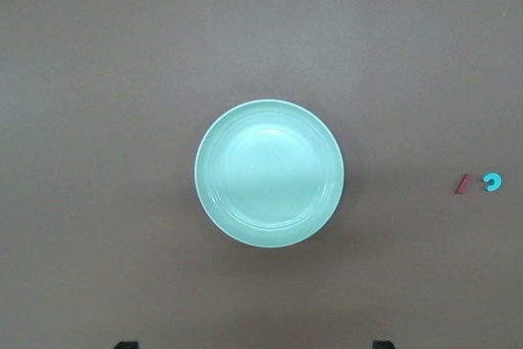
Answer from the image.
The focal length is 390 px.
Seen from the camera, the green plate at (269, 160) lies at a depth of 53.6 cm.
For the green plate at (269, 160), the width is 19.7 cm.
